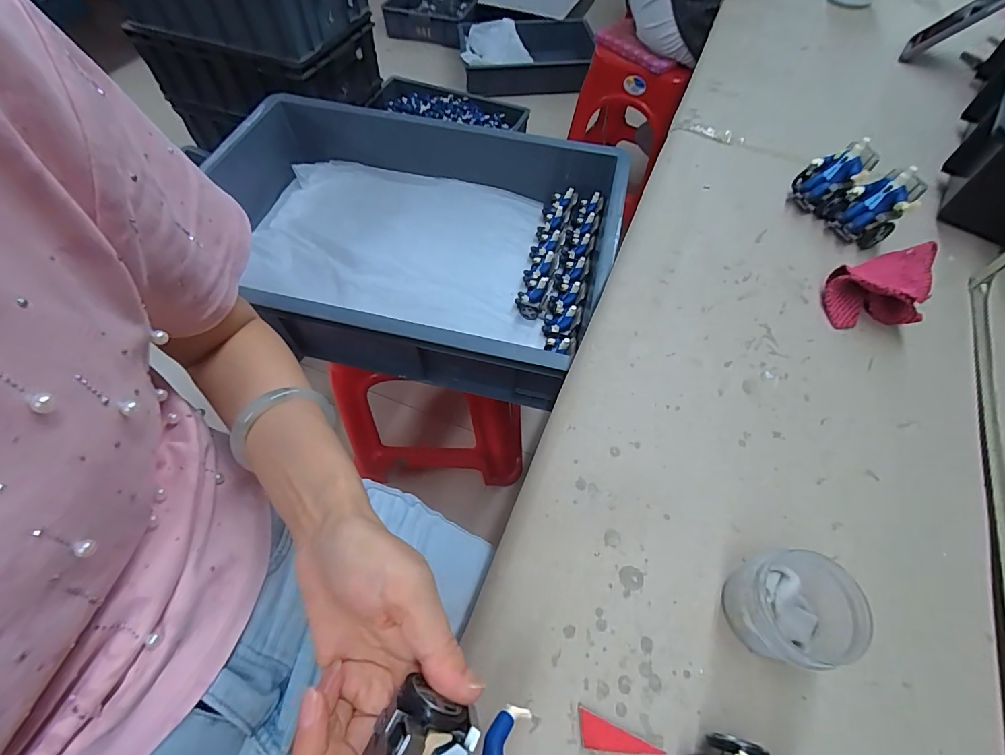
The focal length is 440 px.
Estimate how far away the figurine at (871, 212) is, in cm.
39.6
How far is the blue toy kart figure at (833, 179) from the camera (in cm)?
42.0
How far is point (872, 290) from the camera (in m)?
0.333
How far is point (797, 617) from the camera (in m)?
0.208
